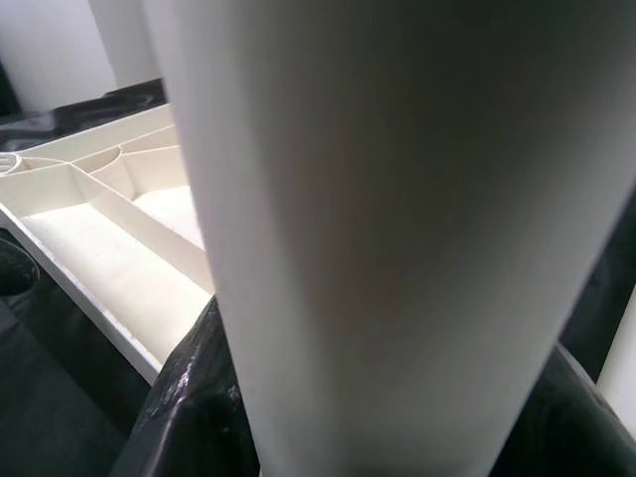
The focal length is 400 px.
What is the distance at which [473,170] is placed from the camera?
0.045m

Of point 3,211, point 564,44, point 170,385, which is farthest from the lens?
point 3,211

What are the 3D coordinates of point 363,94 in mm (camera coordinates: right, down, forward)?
(5, -14, 42)

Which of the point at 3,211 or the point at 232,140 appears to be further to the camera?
the point at 3,211

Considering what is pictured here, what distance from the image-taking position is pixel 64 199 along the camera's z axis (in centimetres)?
29.2

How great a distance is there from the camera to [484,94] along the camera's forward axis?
42mm

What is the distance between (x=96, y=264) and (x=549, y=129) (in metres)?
0.242

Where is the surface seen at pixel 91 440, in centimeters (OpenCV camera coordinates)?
(-9.5, 8.6, 16.7)

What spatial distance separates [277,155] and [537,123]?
0.029 metres

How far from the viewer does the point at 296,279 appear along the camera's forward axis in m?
0.053

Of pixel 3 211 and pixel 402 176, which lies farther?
pixel 3 211

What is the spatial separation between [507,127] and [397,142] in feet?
0.038

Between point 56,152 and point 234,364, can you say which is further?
point 56,152

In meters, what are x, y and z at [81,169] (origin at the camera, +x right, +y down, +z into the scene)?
(-0.174, -0.047, 0.294)

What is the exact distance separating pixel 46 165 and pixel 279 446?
12.50 inches

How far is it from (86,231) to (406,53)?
0.276 meters

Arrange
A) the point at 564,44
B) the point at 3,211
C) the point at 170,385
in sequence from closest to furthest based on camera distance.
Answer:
the point at 564,44
the point at 170,385
the point at 3,211

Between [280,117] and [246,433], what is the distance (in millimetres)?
47

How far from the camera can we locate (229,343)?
0.060m

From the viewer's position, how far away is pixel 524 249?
1.99 inches

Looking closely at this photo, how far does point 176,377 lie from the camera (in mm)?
62

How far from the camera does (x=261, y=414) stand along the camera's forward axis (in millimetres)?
60

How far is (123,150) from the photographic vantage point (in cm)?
31.4
